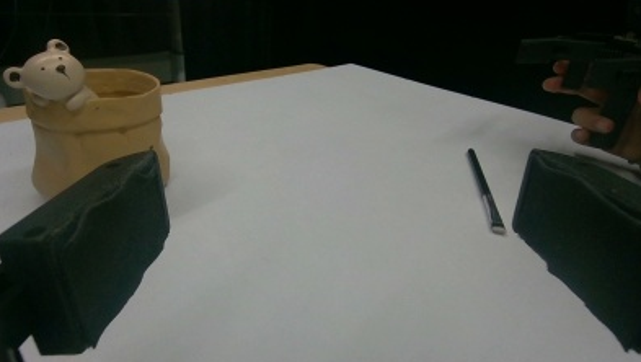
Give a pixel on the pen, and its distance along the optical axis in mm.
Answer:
(485,191), 312 mm

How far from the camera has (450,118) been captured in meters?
0.50

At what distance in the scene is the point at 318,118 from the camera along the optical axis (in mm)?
440

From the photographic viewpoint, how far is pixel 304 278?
20.5cm

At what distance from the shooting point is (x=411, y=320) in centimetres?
18.7

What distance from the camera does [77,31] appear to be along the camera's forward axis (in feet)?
5.10

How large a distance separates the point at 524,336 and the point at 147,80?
0.933 ft

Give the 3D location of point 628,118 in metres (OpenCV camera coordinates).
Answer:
(0.309, -0.063, 0.354)

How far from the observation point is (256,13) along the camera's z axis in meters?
2.49

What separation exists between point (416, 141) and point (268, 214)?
0.23m

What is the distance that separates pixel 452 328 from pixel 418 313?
18 mm

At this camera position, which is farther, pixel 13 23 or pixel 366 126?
pixel 13 23

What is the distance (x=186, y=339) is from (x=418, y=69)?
118.3cm

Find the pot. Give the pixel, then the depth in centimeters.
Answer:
(93, 134), 20.5 centimeters

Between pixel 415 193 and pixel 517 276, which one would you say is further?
pixel 415 193

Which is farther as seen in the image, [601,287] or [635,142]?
[635,142]

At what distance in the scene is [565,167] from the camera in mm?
70

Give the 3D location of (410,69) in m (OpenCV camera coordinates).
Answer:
(0.308, -0.384, 1.212)

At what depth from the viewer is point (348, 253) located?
0.23 meters
